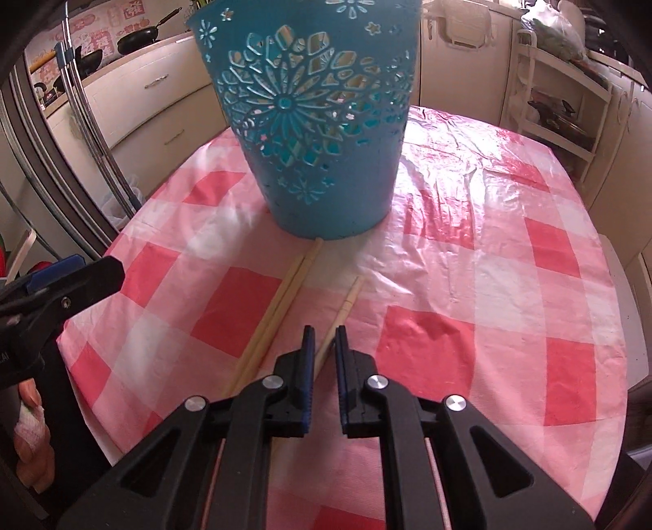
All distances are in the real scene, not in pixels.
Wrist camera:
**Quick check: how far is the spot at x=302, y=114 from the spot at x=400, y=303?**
It's about 4.3 inches.

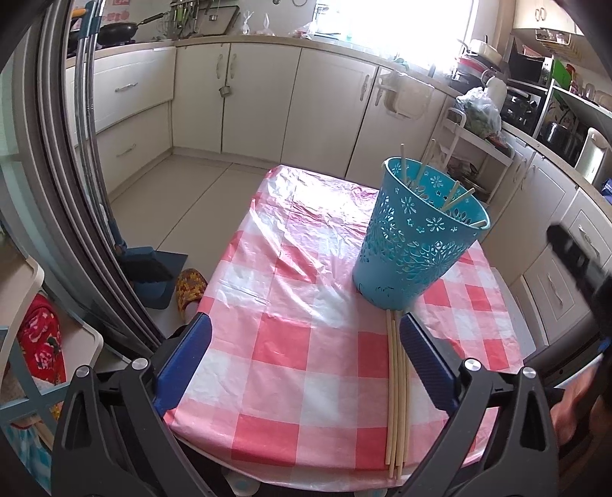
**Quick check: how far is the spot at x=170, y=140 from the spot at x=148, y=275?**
It's about 43.2 inches.

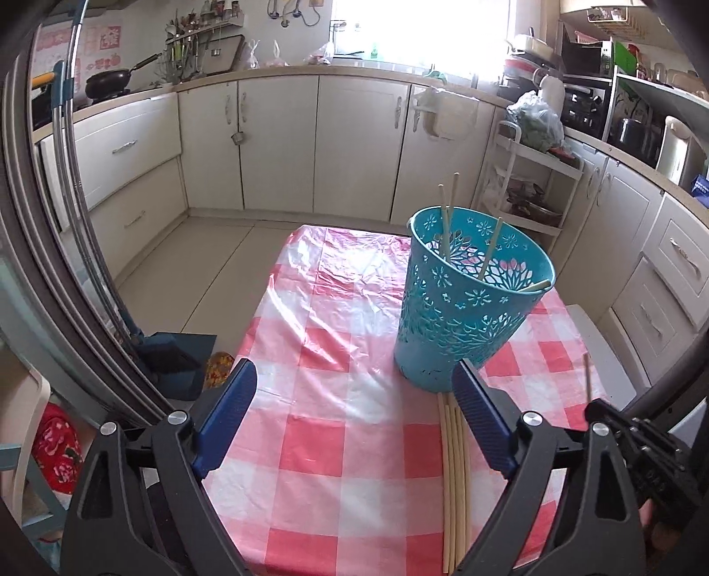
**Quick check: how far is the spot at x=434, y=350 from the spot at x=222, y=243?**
It's about 47.2 inches.

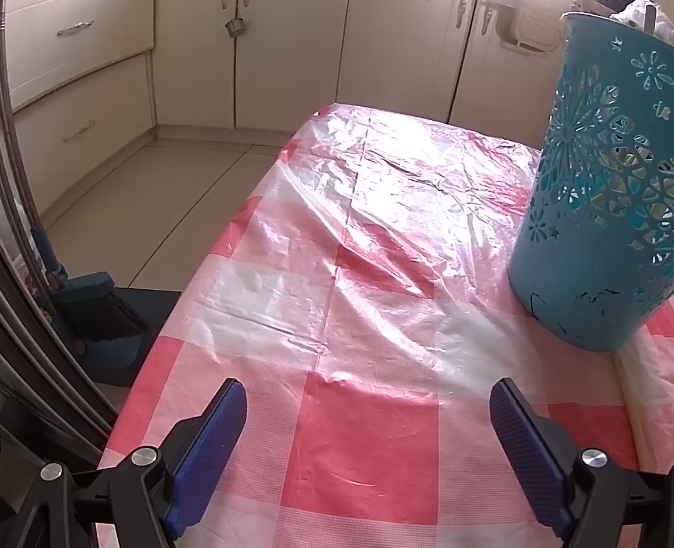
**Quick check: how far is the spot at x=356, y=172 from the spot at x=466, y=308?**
It's about 5.6 inches.

